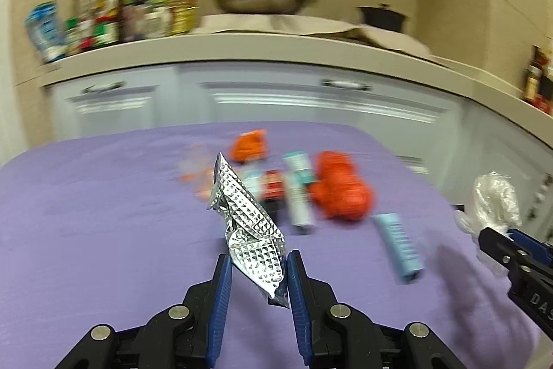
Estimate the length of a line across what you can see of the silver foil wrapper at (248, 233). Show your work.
Actual size ~ 2.6 cm
Endpoints: (229, 249), (270, 217)
Size in pixels = sqrt((270 - 229)**2 + (249 - 217)**2) = 52 px
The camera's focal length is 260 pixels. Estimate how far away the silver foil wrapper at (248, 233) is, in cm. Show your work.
Distance = focal length * actual size / size in pixels = 260 * 2.6 / 52 = 13.0 cm
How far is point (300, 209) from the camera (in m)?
0.249
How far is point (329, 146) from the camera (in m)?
0.406
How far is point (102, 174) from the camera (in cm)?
32.1
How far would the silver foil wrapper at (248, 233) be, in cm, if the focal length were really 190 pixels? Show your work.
Distance = focal length * actual size / size in pixels = 190 * 2.6 / 52 = 9.5 cm
